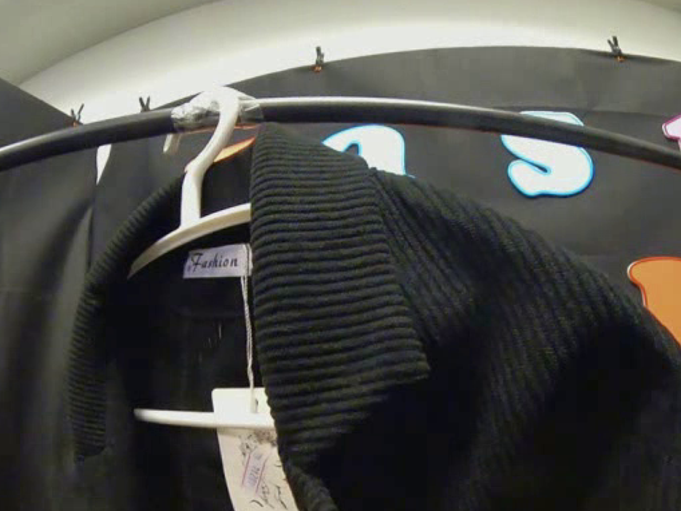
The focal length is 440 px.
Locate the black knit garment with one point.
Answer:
(486, 392)

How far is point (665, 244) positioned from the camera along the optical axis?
2.428ft

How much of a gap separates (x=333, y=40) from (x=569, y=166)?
0.905 metres

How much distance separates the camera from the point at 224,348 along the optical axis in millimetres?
196

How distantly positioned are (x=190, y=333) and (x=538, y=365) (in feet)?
0.558

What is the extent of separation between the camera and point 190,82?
4.515 ft

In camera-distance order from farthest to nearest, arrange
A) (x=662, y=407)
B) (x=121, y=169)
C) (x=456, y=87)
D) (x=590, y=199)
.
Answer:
(x=121, y=169) > (x=456, y=87) > (x=590, y=199) > (x=662, y=407)

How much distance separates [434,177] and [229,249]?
2.617 feet

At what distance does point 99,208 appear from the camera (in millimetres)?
1181

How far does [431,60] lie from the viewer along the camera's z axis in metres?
1.085

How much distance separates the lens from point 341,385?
105mm

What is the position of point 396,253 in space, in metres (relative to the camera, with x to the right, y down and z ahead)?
(0.016, -0.001, 0.122)

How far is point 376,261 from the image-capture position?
0.392 feet

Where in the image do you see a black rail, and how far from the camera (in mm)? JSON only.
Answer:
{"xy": [420, 113], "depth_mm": 243}

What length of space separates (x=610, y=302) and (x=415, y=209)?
0.210ft

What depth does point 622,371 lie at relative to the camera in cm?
9.4

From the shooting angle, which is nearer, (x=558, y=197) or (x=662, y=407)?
(x=662, y=407)

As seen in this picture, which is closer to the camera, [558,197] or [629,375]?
[629,375]

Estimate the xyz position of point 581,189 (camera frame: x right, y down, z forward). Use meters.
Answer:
(0.512, -0.192, 0.829)
